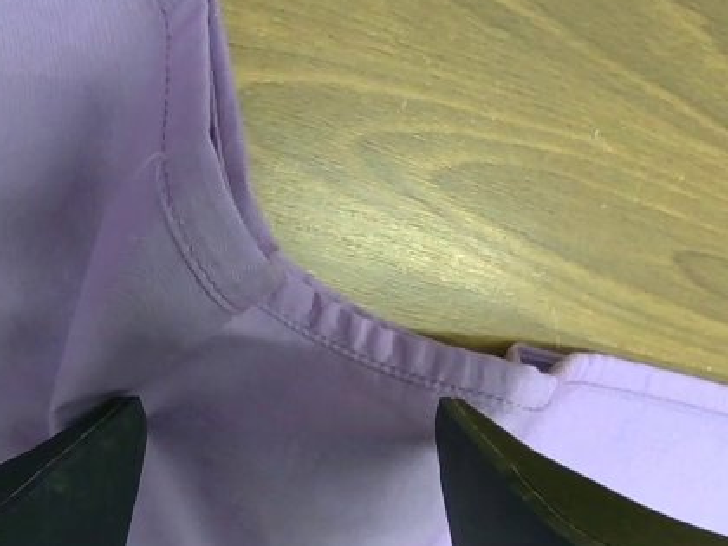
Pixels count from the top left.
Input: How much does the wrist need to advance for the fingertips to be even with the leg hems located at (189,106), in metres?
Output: 0.050 metres
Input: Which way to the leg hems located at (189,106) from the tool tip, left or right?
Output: Left
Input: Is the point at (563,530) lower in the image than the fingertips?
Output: Yes
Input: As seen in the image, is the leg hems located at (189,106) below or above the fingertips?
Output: Above
